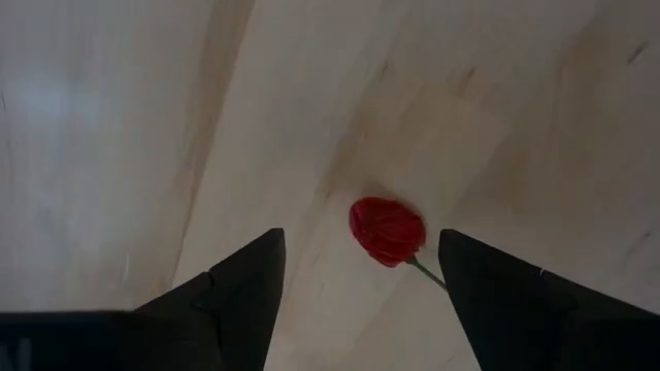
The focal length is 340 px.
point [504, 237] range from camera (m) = 0.114
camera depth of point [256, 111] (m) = 0.123
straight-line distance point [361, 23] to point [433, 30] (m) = 0.022
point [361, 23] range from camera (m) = 0.103
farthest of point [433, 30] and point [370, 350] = point [370, 350]
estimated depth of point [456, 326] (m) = 0.132
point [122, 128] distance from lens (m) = 0.144
